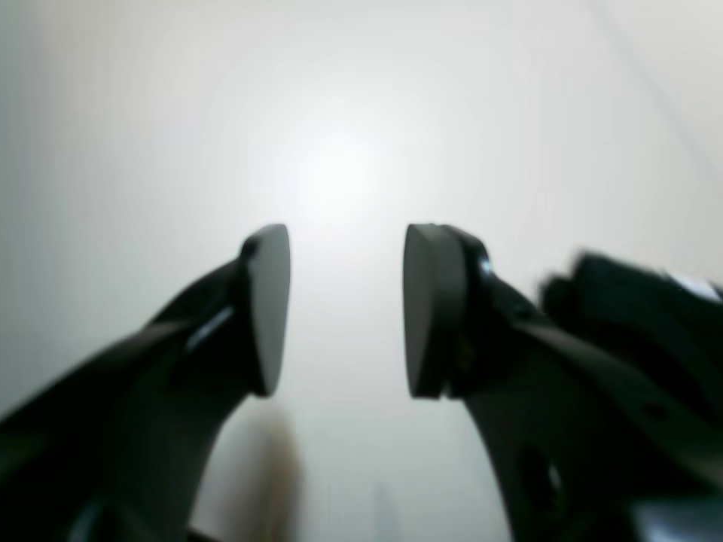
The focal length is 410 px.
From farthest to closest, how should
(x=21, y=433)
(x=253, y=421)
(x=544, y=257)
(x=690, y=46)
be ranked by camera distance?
(x=690, y=46)
(x=544, y=257)
(x=253, y=421)
(x=21, y=433)

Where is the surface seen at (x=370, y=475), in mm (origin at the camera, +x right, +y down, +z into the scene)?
(4, 97, 193)

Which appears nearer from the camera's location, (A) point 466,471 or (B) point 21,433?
(B) point 21,433

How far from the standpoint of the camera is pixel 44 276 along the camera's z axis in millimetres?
180

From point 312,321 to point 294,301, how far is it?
0.045 ft

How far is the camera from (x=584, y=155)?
0.291m

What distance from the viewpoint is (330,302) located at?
21.3 cm

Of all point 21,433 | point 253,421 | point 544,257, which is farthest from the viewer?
point 544,257

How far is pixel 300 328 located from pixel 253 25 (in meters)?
0.188

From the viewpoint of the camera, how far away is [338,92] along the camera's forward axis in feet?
0.826

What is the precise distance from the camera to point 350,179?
236mm

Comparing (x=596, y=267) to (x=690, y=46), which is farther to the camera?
(x=690, y=46)

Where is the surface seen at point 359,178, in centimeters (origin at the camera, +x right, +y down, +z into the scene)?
(-0.1, -5.3, 23.8)

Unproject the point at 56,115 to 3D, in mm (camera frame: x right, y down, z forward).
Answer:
(-154, -79, 202)

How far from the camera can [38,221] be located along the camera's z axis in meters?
0.186

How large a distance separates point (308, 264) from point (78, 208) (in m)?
0.113

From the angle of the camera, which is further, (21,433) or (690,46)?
(690,46)

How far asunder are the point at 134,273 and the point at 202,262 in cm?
3.1

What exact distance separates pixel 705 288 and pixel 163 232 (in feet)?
1.129

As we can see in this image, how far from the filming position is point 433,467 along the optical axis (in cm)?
20.2

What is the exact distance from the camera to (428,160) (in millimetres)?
254

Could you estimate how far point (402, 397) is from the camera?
0.684 feet

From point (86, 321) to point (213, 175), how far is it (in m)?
0.093
